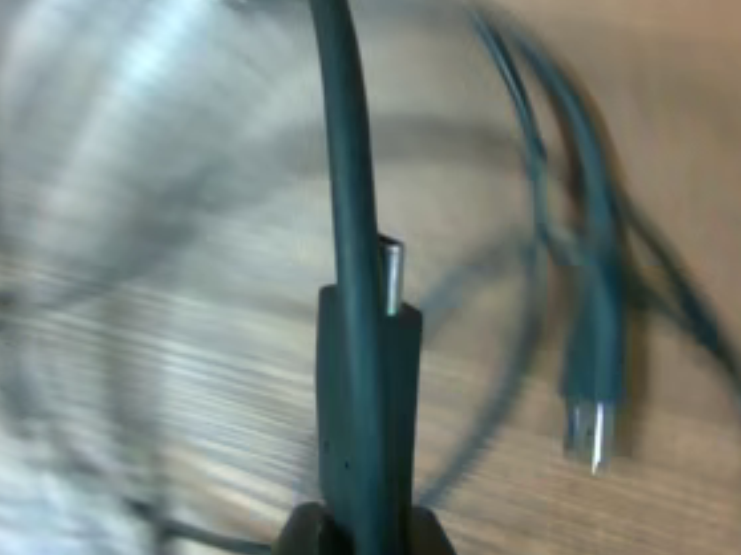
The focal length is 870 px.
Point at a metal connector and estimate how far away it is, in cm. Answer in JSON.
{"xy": [593, 418], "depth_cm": 20.1}
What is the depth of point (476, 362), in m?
0.208
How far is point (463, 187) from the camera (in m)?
0.208
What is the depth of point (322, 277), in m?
0.219
